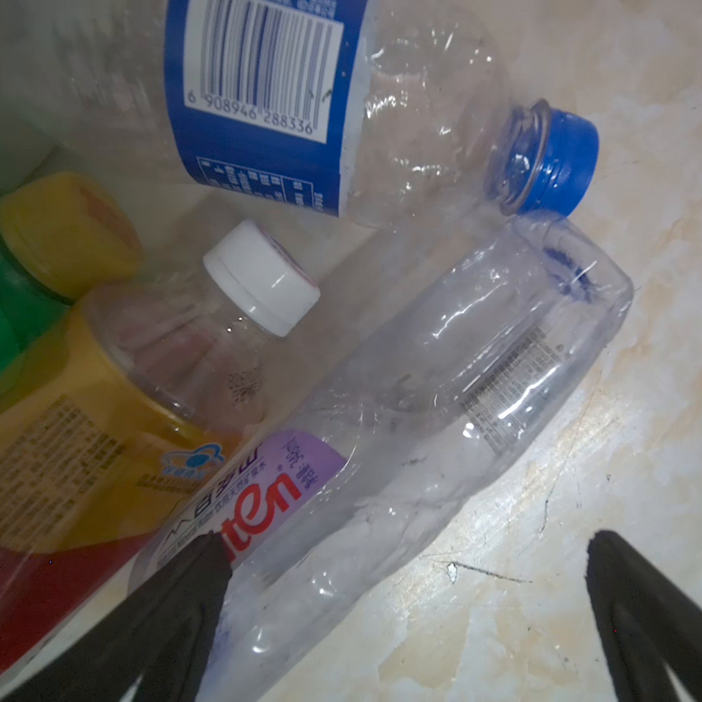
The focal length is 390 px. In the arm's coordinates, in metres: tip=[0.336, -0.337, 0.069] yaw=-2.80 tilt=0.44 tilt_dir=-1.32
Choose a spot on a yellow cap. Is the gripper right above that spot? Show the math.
Yellow cap: pixel (68, 236)
Going straight down, the gripper lands at: (399, 537)
Error right in the picture ≈ -0.083 m
Error up in the picture ≈ 0.074 m
Picture right, in the arm's axes = (cos(yaw), sin(yaw)) = (cos(-2.80), sin(-2.80)) = (-0.942, -0.335)
Picture up, in the arm's axes = (-sin(yaw), cos(yaw)) = (0.335, -0.942)
Move = error right × picture right + error up × picture up = -0.083 × (-0.942, -0.335) + 0.074 × (0.335, -0.942) = (0.103, -0.042) m
New position = tip + move = (0.336, -0.337) + (0.103, -0.042) = (0.439, -0.379) m
Distance to move = √(0.103² + (-0.042)²) = 0.111 m
Lined up (within 0.02 m)? 0.111 ≥ 0.02, so no
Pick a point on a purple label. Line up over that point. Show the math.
Purple label: pixel (307, 461)
Going straight down, the gripper lands at: (399, 537)
Error right in the picture ≈ -0.024 m
Error up in the picture ≈ 0.019 m
Picture right, in the arm's axes = (cos(yaw), sin(yaw)) = (cos(-2.80), sin(-2.80)) = (-0.942, -0.335)
Picture up, in the arm's axes = (-sin(yaw), cos(yaw)) = (0.335, -0.942)
Move = error right × picture right + error up × picture up = -0.024 × (-0.942, -0.335) + 0.019 × (0.335, -0.942) = (0.029, -0.010) m
New position = tip + move = (0.336, -0.337) + (0.029, -0.010) = (0.365, -0.347) m
Distance to move = √(0.029² + (-0.010)²) = 0.031 m
Lined up to begin with (within 0.02 m)? 0.031 ≥ 0.02, so no
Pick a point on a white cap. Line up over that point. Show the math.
White cap: pixel (260, 278)
Going straight down, the gripper lands at: (399, 537)
Error right in the picture ≈ -0.035 m
Error up in the picture ≈ 0.065 m
Picture right, in the arm's axes = (cos(yaw), sin(yaw)) = (cos(-2.80), sin(-2.80)) = (-0.942, -0.335)
Picture up, in the arm's axes = (-sin(yaw), cos(yaw)) = (0.335, -0.942)
Move = error right × picture right + error up × picture up = -0.035 × (-0.942, -0.335) + 0.065 × (0.335, -0.942) = (0.055, -0.050) m
New position = tip + move = (0.336, -0.337) + (0.055, -0.050) = (0.391, -0.387) m
Distance to move = √(0.055² + (-0.050)²) = 0.074 m
Lined up to begin with (within 0.02 m)? 0.074 ≥ 0.02, so no
